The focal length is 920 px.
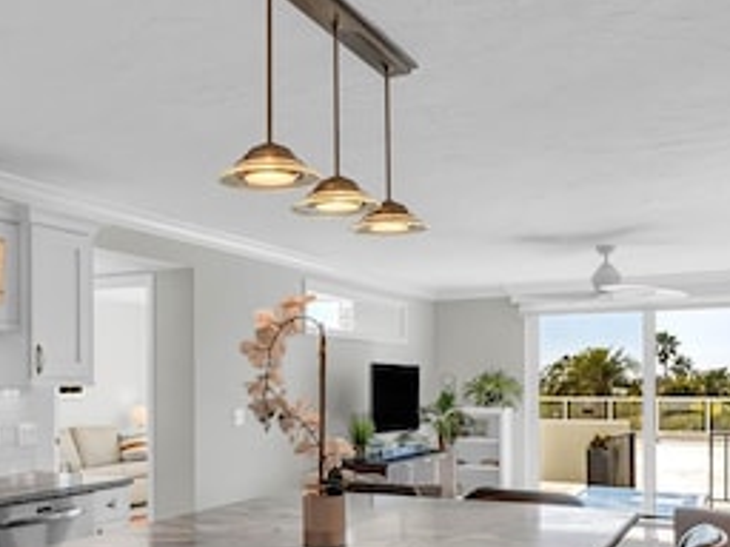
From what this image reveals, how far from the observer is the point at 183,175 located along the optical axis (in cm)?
452

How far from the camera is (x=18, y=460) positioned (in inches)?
179

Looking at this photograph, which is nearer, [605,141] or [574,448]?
[605,141]

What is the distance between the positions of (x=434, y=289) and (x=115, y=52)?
728 centimetres

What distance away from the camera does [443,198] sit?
16.9 feet

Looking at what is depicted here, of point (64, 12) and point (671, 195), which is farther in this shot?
point (671, 195)

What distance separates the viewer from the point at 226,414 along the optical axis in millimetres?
6365

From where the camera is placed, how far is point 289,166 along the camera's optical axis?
2277mm

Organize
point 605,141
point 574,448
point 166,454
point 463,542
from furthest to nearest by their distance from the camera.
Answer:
point 574,448 → point 166,454 → point 605,141 → point 463,542

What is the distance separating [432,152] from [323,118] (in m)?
0.73

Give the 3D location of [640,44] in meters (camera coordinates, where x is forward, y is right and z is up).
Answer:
(2.92, 0.83, 0.69)

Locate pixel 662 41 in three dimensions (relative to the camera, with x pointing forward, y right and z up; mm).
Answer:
(2903, 892, 696)

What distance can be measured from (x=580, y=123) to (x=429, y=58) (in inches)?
40.9

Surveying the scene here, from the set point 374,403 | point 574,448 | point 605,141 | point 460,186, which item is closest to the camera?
point 605,141

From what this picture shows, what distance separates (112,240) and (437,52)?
2.99m

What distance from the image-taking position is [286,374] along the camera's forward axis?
7.45 meters

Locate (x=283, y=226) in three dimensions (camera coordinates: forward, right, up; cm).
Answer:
(605, -55, 30)

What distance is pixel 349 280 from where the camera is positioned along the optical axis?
8352 mm

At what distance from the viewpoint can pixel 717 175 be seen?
15.5ft

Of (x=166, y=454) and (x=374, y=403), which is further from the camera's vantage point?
(x=374, y=403)

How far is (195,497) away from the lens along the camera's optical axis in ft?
19.5

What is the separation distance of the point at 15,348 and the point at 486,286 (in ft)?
20.6

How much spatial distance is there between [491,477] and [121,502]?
613 centimetres
